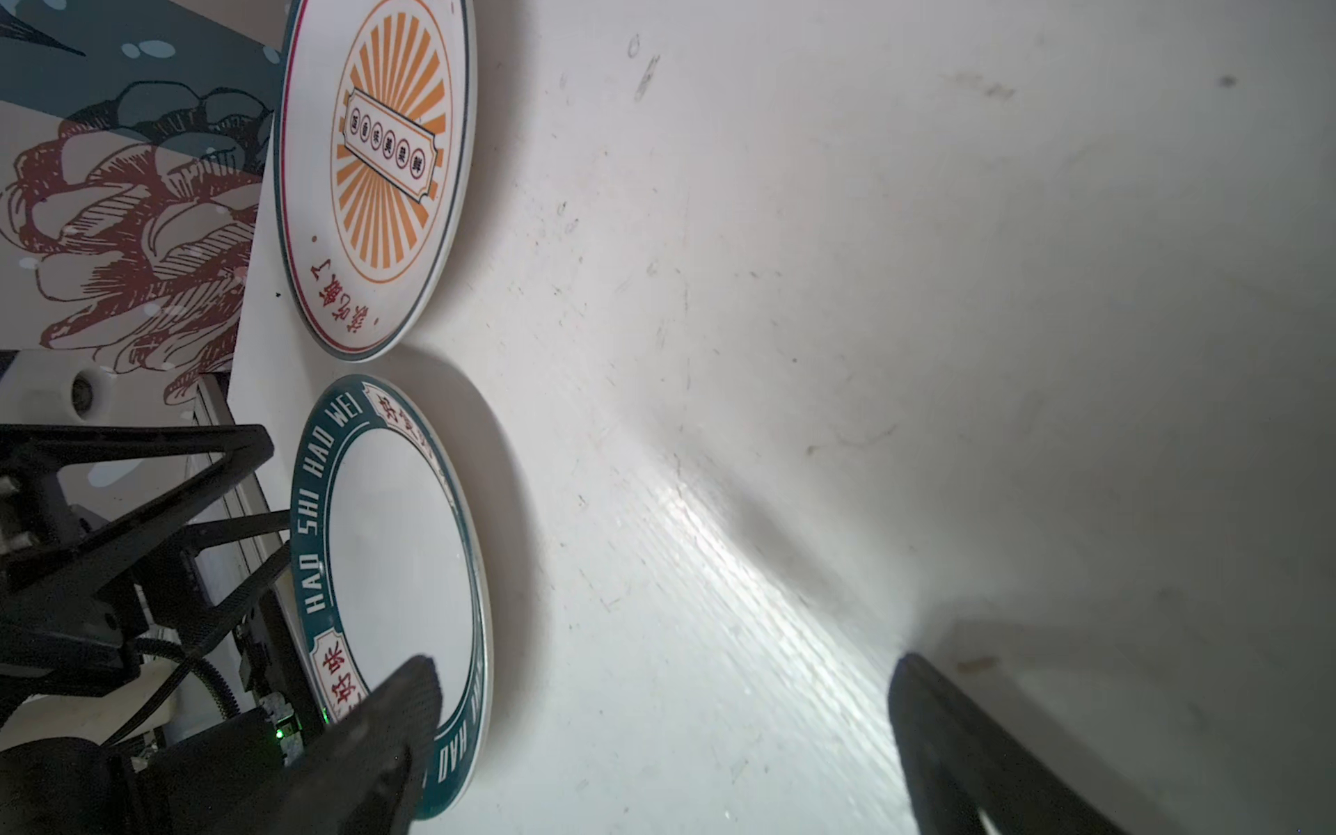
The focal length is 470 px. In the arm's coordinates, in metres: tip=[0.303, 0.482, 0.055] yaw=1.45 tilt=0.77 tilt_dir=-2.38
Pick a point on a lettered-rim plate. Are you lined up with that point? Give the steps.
Lettered-rim plate: at (359, 404)
Spot straight below the gripper: (743, 614)
Offset right in the picture ≈ -0.184 m
Offset up in the picture ≈ 0.052 m
Picture right, in the arm's axes = (cos(yaw), sin(yaw)) = (cos(1.45), sin(1.45)) = (0.121, 0.993)
Picture up, in the arm's axes = (-sin(yaw), cos(yaw)) = (-0.993, 0.121)
Move = offset right * picture right + offset up * picture up = -0.184 * (0.121, 0.993) + 0.052 * (-0.993, 0.121) = (-0.074, -0.176) m
Target = tip + move = (0.303, 0.482) + (-0.074, -0.176) = (0.229, 0.306) m
Distance to move = sqrt((-0.074)^2 + (-0.176)^2) = 0.191 m
Lined up (within 0.02 m)? 0.191 >= 0.02, so no
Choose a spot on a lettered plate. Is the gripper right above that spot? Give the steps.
Lettered plate: at (387, 563)
Spot straight below the gripper: (743, 614)
Offset right in the picture ≈ -0.184 m
Offset up in the picture ≈ -0.019 m, ignoring height (the point only appears above the landing spot because of the viewpoint)
Picture right, in the arm's axes = (cos(yaw), sin(yaw)) = (cos(1.45), sin(1.45)) = (0.121, 0.993)
Picture up, in the arm's axes = (-sin(yaw), cos(yaw)) = (-0.993, 0.121)
Move = offset right * picture right + offset up * picture up = -0.184 * (0.121, 0.993) + (-0.019) * (-0.993, 0.121) = (-0.003, -0.185) m
Target = tip + move = (0.303, 0.482) + (-0.003, -0.185) = (0.300, 0.297) m
Distance to move = sqrt((-0.003)^2 + (-0.185)^2) = 0.185 m
Lined up (within 0.02 m)? 0.185 >= 0.02, so no
